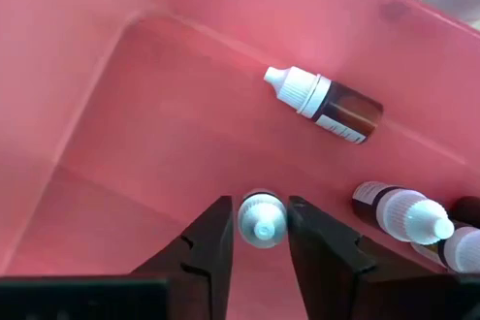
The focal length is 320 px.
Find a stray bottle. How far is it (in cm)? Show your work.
Pixel: (328, 103)
Edge pixels: (266, 73), (375, 127)
Size in pixels = √((375 − 266)² + (127 − 73)²) = 122 px
True size ≈ 4.9 cm
Depth = focal length × true size ÷ size in pixels = 320 × 4.9 ÷ 122 = 12.9 cm
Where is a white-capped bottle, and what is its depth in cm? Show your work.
Pixel: (261, 210)
Edge pixels: (262, 192), (262, 247)
Size in pixels = 247 − 192 = 55 px
True size ≈ 1.8 cm
Depth = focal length × true size ÷ size in pixels = 320 × 1.8 ÷ 55 = 10.5 cm
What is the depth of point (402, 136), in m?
0.14
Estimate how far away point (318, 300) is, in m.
0.08
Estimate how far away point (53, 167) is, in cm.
13.9
